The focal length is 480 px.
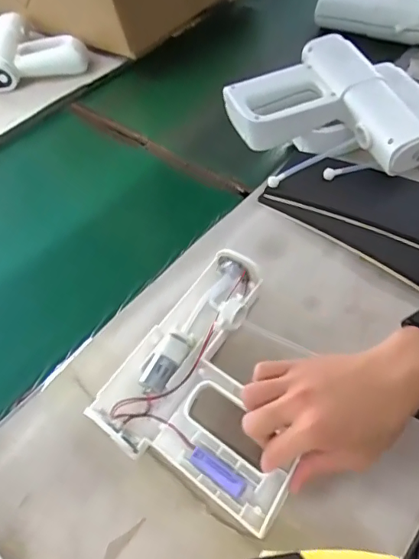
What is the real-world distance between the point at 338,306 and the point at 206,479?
223mm

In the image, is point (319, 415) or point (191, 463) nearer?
point (319, 415)

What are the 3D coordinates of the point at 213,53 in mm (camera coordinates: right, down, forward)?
(9, -461, 959)

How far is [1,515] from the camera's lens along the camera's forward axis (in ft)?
1.406

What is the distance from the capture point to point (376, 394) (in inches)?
13.60

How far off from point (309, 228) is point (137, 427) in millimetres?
288

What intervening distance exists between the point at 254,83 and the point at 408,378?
41.0cm

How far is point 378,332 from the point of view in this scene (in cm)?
47.9

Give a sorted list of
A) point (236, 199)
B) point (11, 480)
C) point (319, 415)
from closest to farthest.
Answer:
point (319, 415), point (11, 480), point (236, 199)

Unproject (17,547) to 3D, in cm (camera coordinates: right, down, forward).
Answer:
(-15.6, 21.7, 41.4)

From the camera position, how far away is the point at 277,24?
3.187 ft

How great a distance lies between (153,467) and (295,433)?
150 mm

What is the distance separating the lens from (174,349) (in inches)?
17.82

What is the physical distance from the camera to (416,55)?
0.746 metres

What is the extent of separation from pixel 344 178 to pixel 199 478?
38.1cm

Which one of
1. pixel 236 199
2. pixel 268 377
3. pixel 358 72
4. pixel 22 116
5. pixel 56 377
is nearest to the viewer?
pixel 268 377

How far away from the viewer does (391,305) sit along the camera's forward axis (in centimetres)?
49.6

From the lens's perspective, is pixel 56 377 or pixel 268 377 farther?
pixel 56 377

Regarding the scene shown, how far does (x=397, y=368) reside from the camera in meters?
0.350

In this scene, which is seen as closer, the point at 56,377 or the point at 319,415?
the point at 319,415

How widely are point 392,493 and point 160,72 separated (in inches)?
32.18

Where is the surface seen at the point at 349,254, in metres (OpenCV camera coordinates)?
(0.158, -0.029, 0.532)

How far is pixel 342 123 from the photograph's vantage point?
59.7 cm
